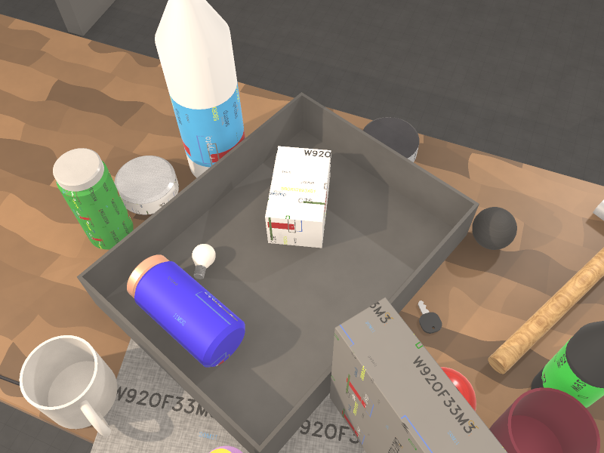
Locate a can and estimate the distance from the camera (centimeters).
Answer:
(146, 184), 83.1 centimeters

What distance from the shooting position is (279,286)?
77.7 cm

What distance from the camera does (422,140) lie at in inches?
35.93

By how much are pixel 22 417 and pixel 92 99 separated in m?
0.785

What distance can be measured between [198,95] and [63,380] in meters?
0.377

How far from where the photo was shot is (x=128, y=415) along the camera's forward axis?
27.29 inches

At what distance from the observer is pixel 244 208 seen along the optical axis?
844mm

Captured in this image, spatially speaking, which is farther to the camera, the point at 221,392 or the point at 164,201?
the point at 164,201

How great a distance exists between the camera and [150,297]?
27.75 inches

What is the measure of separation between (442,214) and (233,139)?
0.991ft

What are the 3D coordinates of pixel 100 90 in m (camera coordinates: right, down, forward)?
(-0.330, -0.223, 0.981)

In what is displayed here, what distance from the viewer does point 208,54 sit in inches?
26.74

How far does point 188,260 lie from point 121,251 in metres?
0.093

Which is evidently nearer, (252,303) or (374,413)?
(374,413)

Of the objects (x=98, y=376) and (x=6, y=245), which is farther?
(x=6, y=245)

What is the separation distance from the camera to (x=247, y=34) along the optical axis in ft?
6.629

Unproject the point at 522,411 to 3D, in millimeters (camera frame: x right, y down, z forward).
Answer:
(247, 208, 672)

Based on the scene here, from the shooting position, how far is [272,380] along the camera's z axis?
2.330 feet
